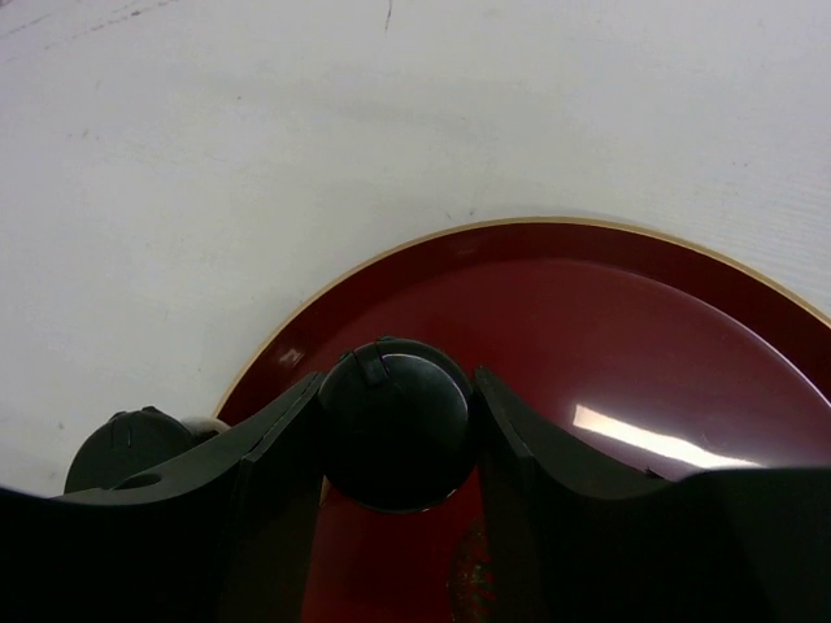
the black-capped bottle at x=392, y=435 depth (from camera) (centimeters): 12
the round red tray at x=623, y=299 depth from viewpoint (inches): 9
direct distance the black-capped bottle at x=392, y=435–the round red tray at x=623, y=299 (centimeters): 15
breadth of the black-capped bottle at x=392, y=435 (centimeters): 4
